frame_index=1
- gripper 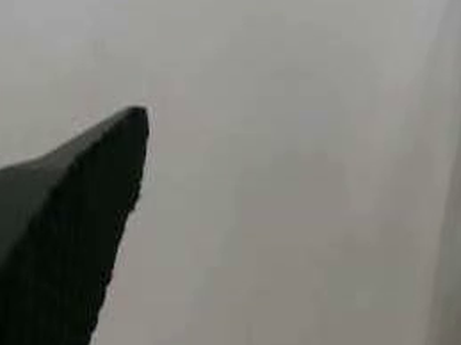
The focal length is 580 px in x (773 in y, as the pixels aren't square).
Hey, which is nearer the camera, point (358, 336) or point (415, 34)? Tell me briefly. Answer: Point (415, 34) is in front.
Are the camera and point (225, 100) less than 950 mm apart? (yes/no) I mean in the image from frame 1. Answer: Yes
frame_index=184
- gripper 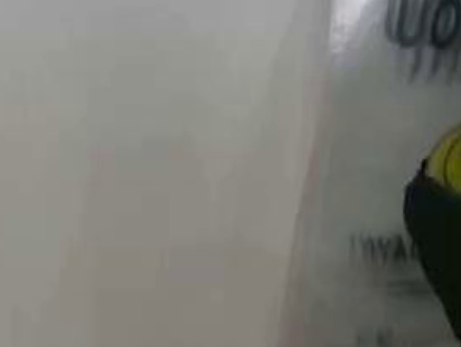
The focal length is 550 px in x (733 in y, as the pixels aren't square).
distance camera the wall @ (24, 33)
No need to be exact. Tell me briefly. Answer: It's 440 mm away.
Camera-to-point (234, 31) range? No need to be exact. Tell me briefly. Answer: Point (234, 31) sits about 462 mm away.
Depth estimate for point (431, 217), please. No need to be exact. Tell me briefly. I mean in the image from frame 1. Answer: Looks like 478 mm.
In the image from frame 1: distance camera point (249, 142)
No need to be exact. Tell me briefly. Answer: Around 489 mm.
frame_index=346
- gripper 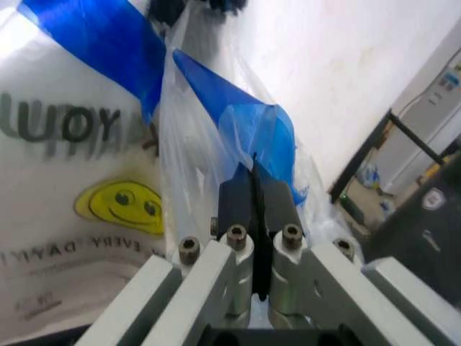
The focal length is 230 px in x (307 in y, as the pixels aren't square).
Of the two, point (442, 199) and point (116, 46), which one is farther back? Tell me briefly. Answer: Point (442, 199) lies farther out.
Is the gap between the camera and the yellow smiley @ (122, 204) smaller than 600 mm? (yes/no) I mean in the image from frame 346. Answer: Yes
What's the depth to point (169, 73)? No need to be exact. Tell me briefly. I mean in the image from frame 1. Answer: I'd say 484 mm.
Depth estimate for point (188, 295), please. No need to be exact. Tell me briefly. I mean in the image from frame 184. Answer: It's about 517 mm away.
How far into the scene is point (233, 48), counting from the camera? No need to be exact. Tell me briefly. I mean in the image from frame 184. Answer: Roughly 465 mm.
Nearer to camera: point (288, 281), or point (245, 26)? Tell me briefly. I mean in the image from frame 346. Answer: The nearer one is point (288, 281).
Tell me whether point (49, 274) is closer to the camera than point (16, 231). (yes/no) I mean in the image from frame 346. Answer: No
